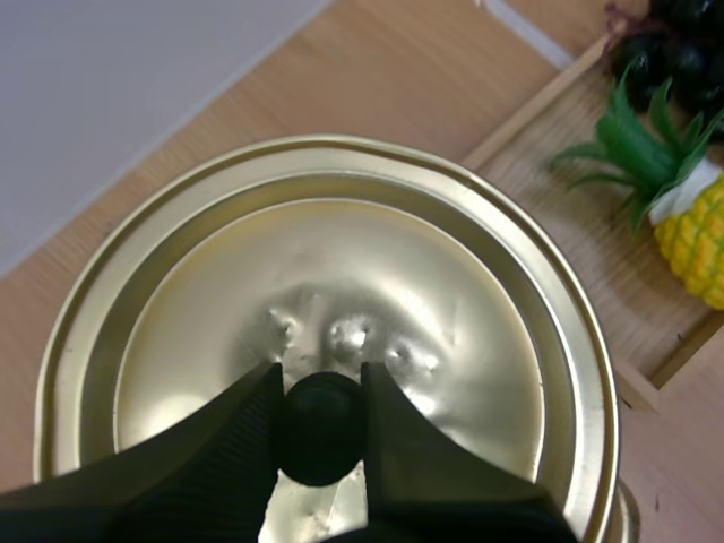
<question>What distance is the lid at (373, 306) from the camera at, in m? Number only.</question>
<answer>0.144</answer>
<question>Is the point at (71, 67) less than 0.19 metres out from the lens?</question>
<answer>no</answer>
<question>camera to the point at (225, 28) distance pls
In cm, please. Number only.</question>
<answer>29.6</answer>
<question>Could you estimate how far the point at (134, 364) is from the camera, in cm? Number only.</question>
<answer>14.1</answer>
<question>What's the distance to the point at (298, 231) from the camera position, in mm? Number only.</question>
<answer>145</answer>
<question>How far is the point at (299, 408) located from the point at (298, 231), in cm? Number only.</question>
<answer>5.9</answer>
